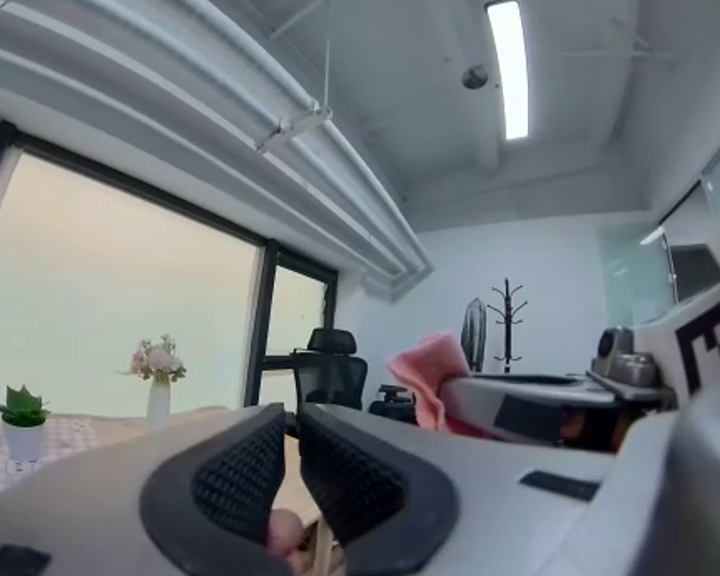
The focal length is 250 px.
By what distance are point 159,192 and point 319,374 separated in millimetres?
1497

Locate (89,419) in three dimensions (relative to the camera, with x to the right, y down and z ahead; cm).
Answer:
(-82.7, 45.3, 45.6)

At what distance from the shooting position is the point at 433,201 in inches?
131.44

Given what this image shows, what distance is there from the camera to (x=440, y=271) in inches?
122.93

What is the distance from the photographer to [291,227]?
1562 mm

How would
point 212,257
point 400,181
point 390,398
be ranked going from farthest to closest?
point 400,181
point 390,398
point 212,257

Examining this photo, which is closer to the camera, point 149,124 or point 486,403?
point 486,403

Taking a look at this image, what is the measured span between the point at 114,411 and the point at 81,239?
884 mm

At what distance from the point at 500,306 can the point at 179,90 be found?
3.181m

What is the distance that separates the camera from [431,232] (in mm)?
3257

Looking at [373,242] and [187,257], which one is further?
[373,242]

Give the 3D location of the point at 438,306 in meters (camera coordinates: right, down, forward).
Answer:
(0.923, 0.214, 3.035)

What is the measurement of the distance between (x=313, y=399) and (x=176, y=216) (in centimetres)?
143.2

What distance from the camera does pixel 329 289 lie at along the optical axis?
2.456 metres

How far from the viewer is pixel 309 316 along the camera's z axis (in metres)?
2.206

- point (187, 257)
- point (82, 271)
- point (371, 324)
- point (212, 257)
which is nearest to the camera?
point (82, 271)

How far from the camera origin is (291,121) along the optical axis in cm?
92.7

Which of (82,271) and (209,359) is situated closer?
(82,271)

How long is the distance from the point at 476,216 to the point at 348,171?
2.321 metres

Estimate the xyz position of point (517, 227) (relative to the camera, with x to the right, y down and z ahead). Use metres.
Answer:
(1.841, -0.667, 2.832)

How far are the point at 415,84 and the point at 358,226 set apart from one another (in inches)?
57.24

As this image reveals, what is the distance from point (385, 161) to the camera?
300.7 centimetres

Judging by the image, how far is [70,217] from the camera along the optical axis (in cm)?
63.6
